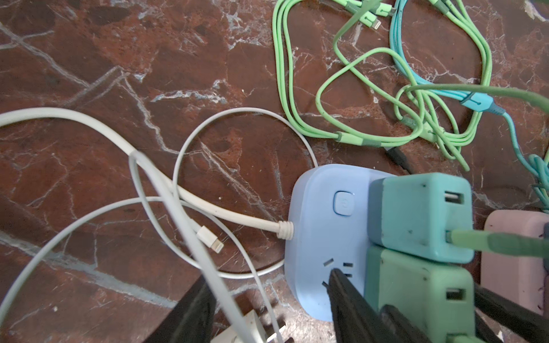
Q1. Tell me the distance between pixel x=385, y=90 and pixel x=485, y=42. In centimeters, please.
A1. about 14.6 centimeters

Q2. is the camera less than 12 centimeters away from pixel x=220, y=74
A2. no

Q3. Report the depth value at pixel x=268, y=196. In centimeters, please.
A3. about 15.6 centimeters

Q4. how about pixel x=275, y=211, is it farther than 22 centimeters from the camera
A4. no

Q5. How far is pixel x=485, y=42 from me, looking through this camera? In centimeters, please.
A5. about 21.8 centimeters

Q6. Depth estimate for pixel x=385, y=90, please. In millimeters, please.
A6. about 191 millimeters

